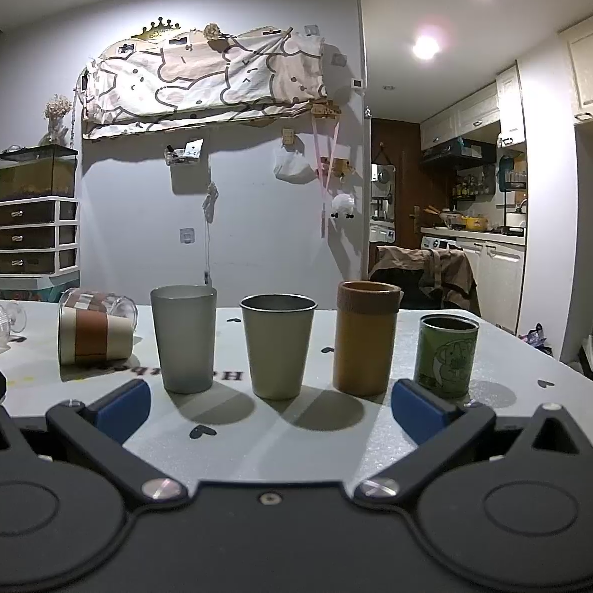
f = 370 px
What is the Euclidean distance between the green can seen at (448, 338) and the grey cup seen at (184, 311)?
28.1 cm
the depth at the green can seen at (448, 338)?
36.9 cm
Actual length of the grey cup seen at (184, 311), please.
12.4 cm
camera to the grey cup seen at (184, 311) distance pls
37.6 cm
